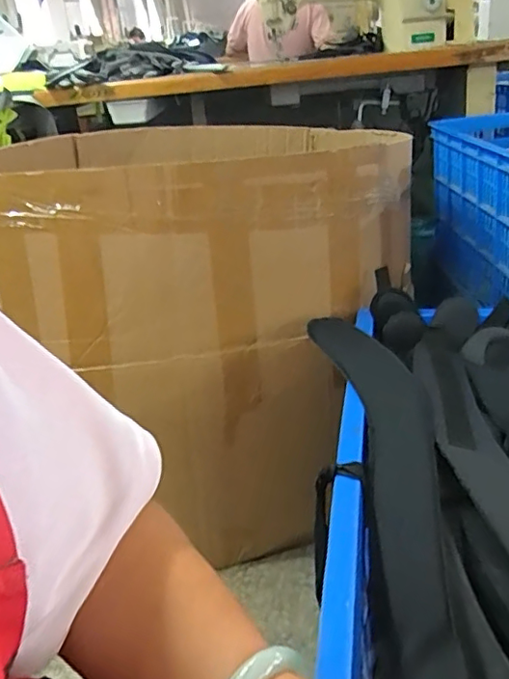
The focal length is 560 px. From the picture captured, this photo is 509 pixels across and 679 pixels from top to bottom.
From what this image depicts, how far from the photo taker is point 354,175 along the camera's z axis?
767mm

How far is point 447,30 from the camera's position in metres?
1.213

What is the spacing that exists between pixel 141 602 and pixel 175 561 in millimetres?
28

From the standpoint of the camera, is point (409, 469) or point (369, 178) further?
point (369, 178)

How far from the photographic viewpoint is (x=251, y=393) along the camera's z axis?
82.9cm

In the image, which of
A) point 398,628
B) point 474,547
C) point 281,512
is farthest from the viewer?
point 281,512

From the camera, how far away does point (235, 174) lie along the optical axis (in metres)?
0.691

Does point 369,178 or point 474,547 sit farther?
point 369,178

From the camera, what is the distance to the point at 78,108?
1.214 metres

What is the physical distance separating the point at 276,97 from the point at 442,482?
1.063 metres

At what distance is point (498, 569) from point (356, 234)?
0.454 metres

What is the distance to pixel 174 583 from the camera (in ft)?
1.032

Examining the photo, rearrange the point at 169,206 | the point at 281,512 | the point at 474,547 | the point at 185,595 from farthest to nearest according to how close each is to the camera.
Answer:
the point at 281,512 > the point at 169,206 > the point at 474,547 > the point at 185,595

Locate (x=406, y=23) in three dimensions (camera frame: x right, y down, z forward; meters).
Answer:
(0.360, -0.748, 1.218)

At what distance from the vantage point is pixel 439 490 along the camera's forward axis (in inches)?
21.99

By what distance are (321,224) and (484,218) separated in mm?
397

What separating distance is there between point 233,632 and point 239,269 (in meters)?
0.504

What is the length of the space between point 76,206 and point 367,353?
407 mm

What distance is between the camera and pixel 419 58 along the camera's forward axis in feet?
3.705

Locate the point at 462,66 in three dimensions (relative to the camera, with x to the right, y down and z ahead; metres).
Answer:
(0.466, -0.613, 1.161)

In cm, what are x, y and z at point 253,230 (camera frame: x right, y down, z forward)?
(-0.2, -14.7, 72.9)

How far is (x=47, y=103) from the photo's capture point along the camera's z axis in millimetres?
1216
